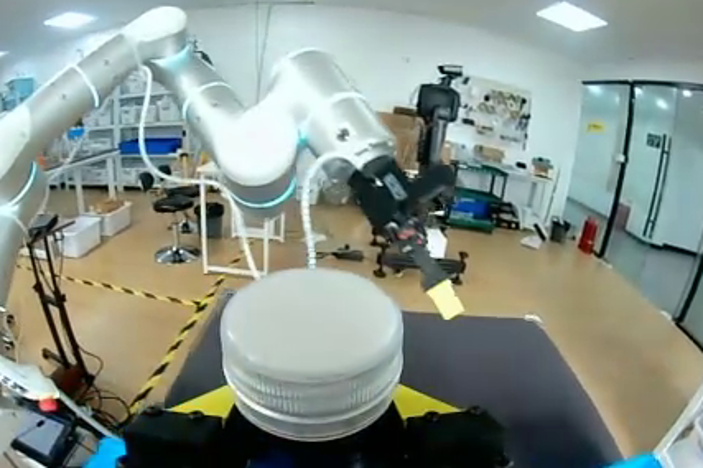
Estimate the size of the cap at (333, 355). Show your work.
Real size ≈ 4.0 cm
Edges: (223, 355), (400, 355)
Apparent size = 400 - 223 = 177 px
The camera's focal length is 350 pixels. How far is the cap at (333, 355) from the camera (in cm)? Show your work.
Distance from the camera = focal length × real size / apparent size = 350 × 4.0 / 177 = 7.9 cm
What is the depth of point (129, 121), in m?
3.722
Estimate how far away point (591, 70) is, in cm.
341.8
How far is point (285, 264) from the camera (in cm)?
260.9
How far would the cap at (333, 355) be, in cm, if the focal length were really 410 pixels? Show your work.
Distance from the camera = focal length × real size / apparent size = 410 × 4.0 / 177 = 9.3 cm
